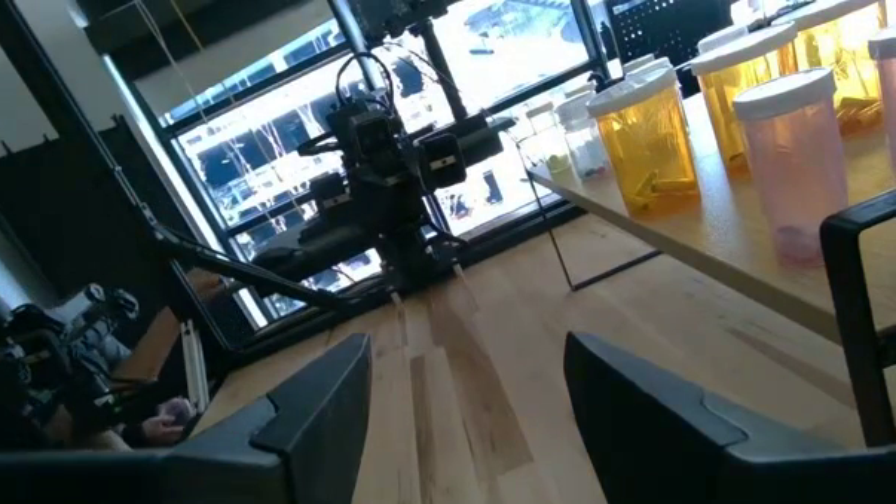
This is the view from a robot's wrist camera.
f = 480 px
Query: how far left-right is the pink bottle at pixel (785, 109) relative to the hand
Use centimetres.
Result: 10 centimetres to the right
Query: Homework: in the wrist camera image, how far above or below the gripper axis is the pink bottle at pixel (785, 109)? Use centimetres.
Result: 5 centimetres up
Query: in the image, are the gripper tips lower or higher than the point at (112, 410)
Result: higher
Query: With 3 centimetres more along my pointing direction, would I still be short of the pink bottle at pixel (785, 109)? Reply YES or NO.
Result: YES
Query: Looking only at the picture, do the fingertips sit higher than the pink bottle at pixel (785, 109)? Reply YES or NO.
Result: NO
